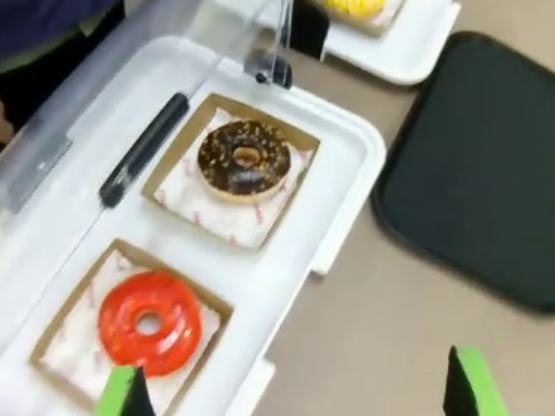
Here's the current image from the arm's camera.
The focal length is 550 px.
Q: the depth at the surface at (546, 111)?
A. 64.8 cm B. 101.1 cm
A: A
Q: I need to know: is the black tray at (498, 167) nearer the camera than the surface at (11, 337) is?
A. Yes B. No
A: B
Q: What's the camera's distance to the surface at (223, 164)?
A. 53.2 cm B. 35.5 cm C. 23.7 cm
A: A
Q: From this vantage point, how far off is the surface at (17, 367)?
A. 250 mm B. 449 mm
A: B
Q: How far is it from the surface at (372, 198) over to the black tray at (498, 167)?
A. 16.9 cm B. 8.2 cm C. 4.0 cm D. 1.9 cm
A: A
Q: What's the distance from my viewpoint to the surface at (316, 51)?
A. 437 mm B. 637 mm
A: B
